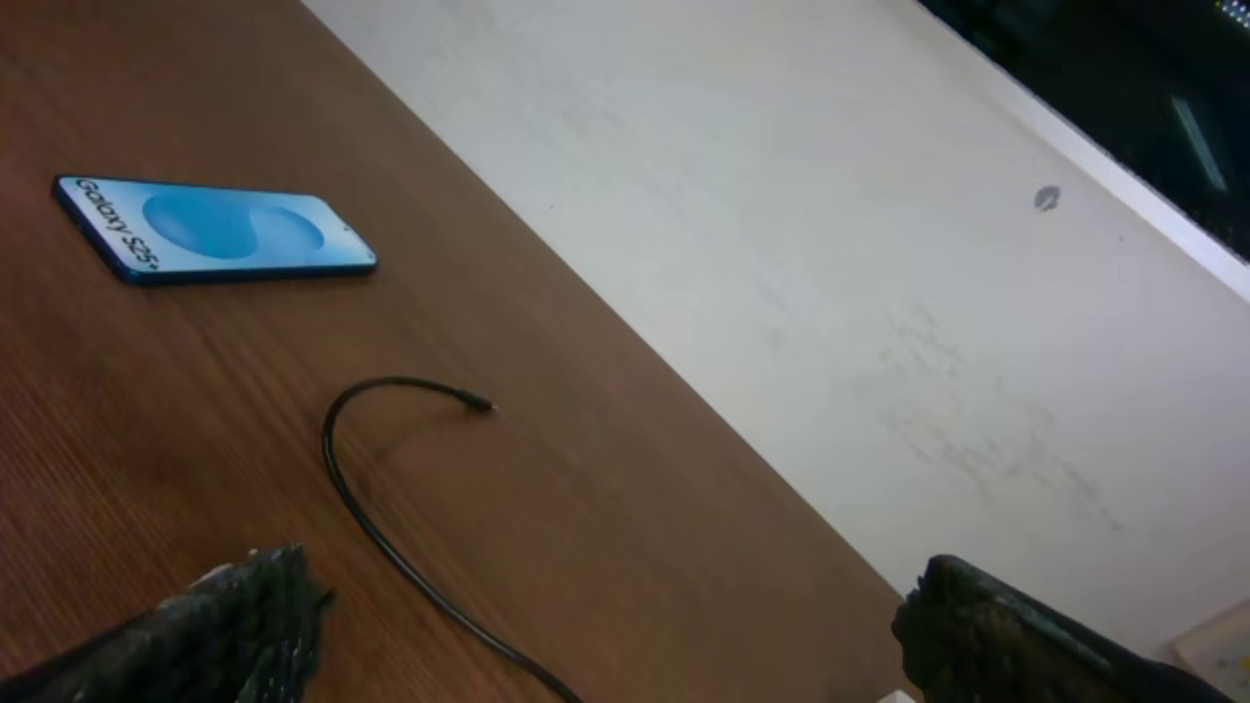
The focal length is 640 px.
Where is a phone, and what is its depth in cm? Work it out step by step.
Position in the image: (176, 233)
Opposite edges: (79, 227), (371, 251)
Span in pixels = sqrt((371 - 79)^2 + (251 - 227)^2) = 293 px
Real span ≈ 16.1 cm
Depth = focal length * real span / span in pixels = 640 * 16.1 / 293 = 35.2 cm
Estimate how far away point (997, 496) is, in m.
0.566
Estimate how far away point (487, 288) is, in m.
0.530
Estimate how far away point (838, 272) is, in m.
0.582
